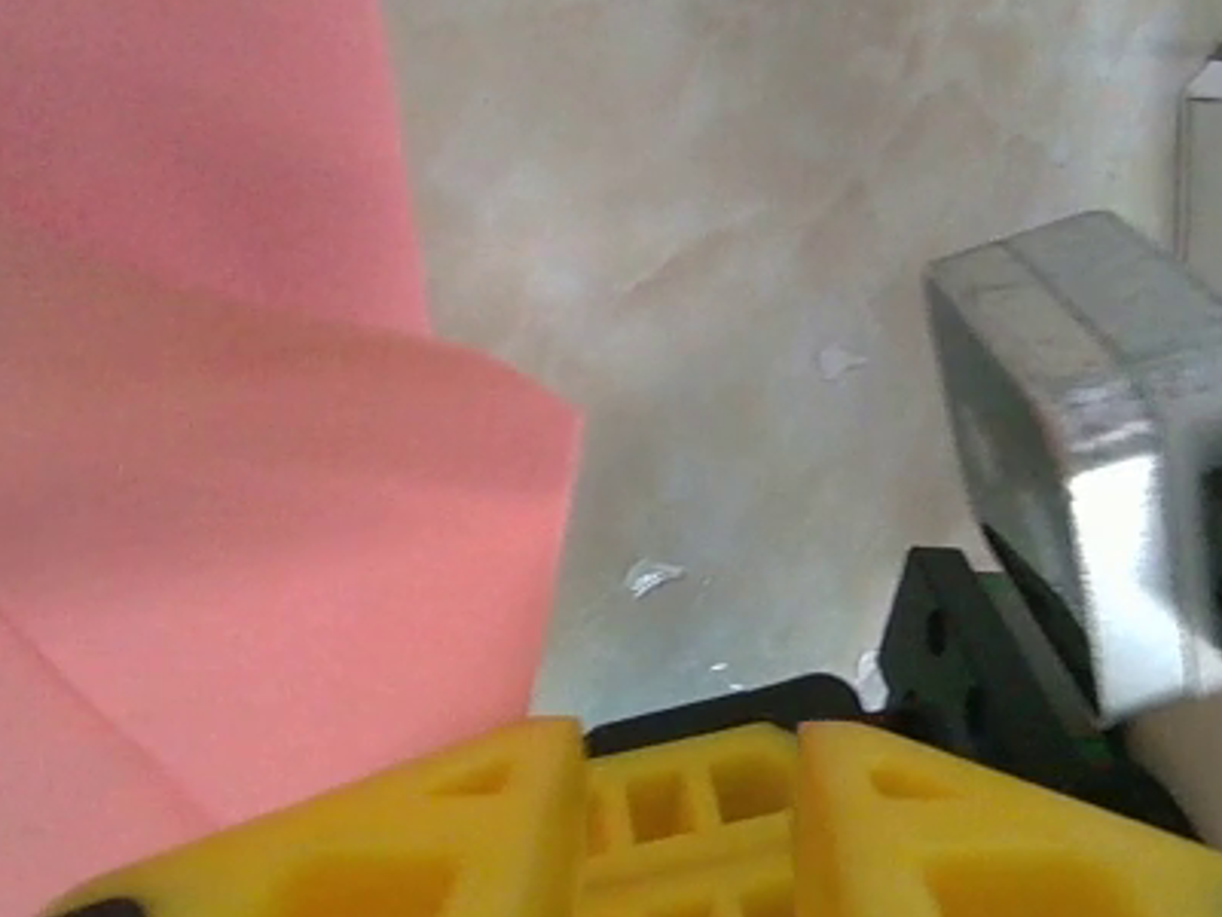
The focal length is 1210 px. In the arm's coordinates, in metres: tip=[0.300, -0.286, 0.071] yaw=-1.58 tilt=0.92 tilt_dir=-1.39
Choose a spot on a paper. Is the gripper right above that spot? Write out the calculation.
Paper: at (62, 359)
Where the gripper would land: (271, 564)
Error right in the picture ≈ -0.018 m
Error up in the picture ≈ 0.028 m
Picture right, in the arm's axes = (cos(yaw), sin(yaw)) = (cos(-1.58), sin(-1.58)) = (-0.009, -1.000)
Picture up, in the arm's axes = (-sin(yaw), cos(yaw)) = (1.000, -0.009)
Move = error right × picture right + error up × picture up = -0.018 × (-0.009, -1.000) + 0.028 × (1.000, -0.009) = (0.028, 0.018) m
Goal = tip + move = (0.300, -0.286) + (0.028, 0.018) = (0.328, -0.268) m
Length of the move = √(0.028² + 0.018²) = 0.033 m
Lined up (within 0.02 m)? 0.033 ≥ 0.02, so no
